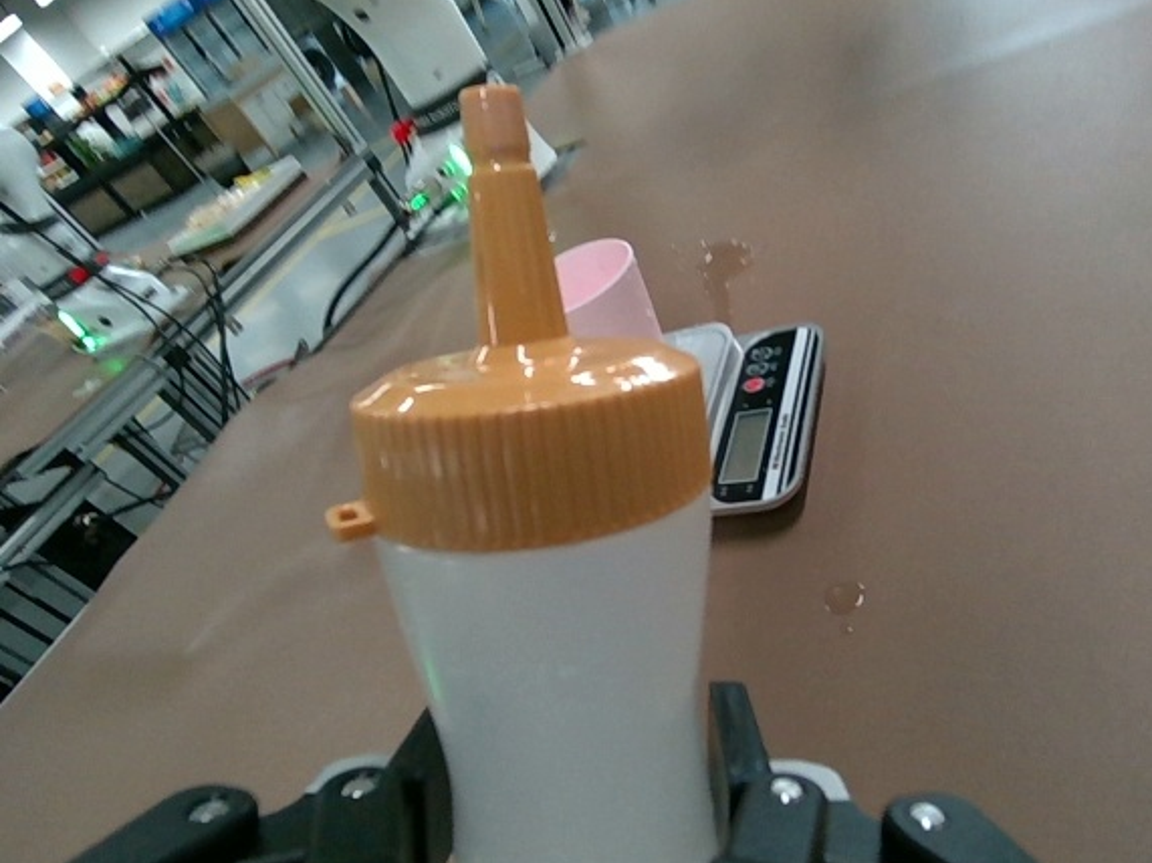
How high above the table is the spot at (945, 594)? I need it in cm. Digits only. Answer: 0.0
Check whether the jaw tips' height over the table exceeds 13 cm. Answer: Yes.
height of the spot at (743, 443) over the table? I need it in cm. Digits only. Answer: 2.1
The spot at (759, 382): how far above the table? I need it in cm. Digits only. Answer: 2.2
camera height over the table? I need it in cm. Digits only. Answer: 29.1
